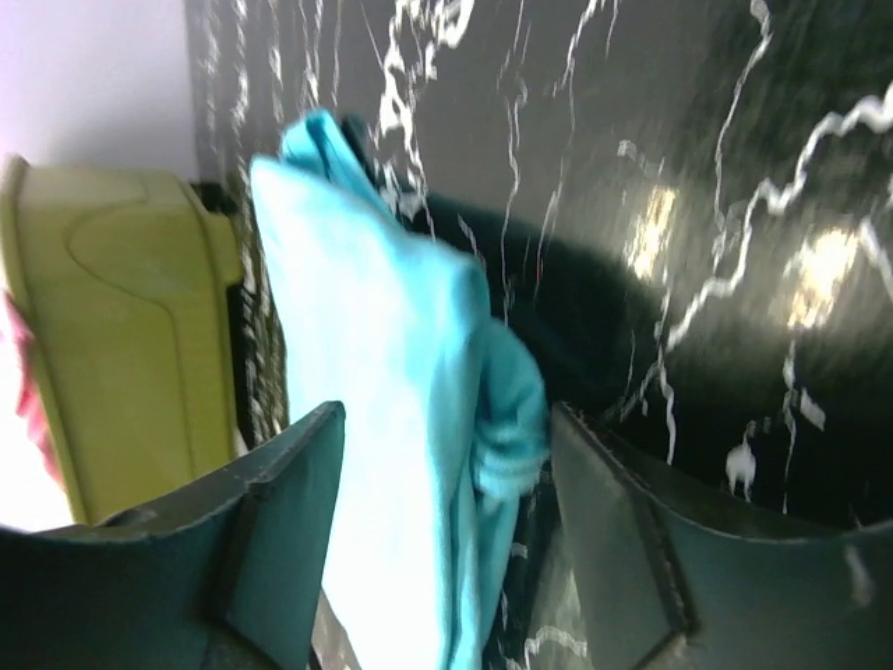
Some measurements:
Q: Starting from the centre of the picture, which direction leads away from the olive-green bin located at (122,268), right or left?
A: Right.
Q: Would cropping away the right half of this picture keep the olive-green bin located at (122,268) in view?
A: Yes.
